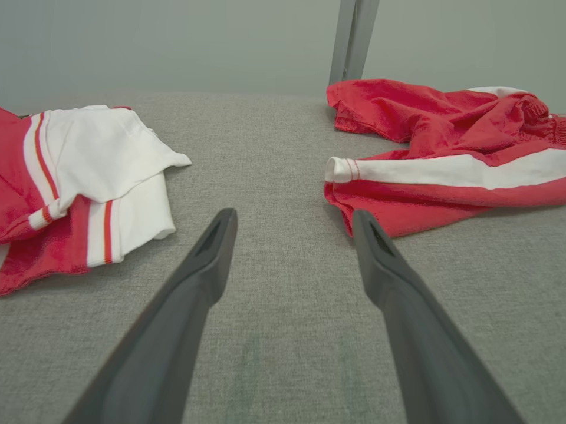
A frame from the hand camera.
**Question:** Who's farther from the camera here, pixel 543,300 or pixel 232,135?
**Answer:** pixel 232,135

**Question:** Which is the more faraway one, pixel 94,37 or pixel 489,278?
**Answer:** pixel 94,37

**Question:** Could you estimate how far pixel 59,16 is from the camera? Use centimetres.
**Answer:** 52.8

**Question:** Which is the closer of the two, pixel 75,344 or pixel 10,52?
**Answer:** pixel 75,344

